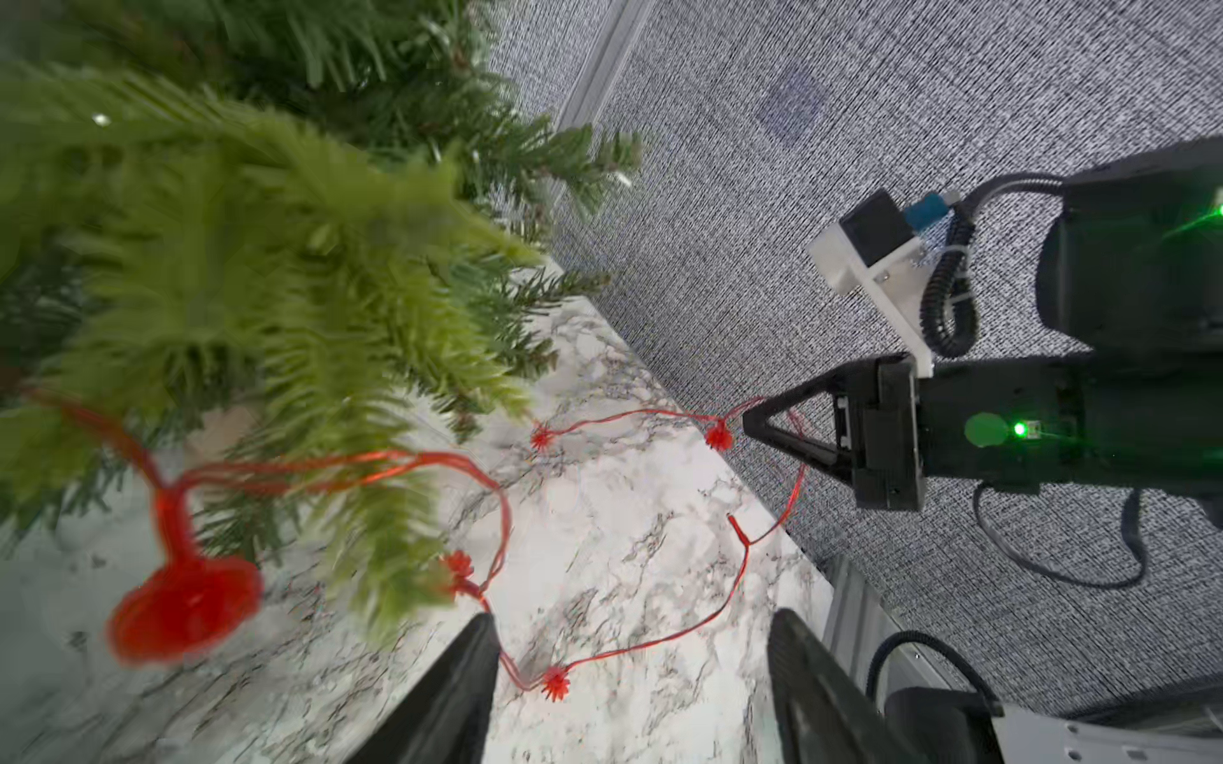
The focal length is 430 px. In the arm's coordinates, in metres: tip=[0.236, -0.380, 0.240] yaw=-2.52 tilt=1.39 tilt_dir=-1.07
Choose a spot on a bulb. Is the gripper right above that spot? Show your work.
Bulb: pixel (557, 681)
Going straight down, the gripper lands: below the image
Error right in the image ≈ 0.090 m
Error up in the image ≈ 0.069 m
Image right, in the arm's axes = (cos(yaw), sin(yaw)) = (cos(-2.52), sin(-2.52)) = (-0.813, -0.582)
Image up, in the arm's axes = (-sin(yaw), cos(yaw)) = (0.582, -0.813)
Move = error right × image right + error up × image up = 0.090 × (-0.813, -0.582) + 0.069 × (0.582, -0.813) = (-0.033, -0.108) m
Target = tip + move = (0.236, -0.380) + (-0.033, -0.108) = (0.203, -0.488) m
Distance to move = √((-0.033)² + (-0.108)²) = 0.113 m
Lined up (within 0.02 m)? 0.113 ≥ 0.02, so no
